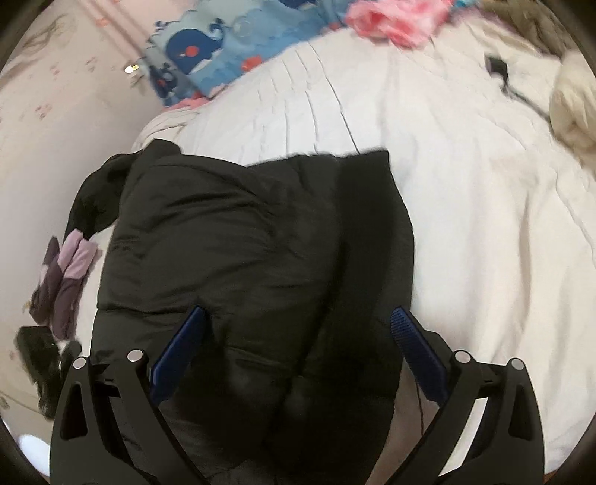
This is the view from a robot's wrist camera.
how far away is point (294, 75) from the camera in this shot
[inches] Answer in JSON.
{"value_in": 20.8}
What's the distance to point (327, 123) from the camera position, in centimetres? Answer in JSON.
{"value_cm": 32.6}
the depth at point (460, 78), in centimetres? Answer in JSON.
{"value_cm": 22.3}
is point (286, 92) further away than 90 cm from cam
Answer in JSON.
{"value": false}
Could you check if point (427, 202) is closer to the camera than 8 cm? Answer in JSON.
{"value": false}
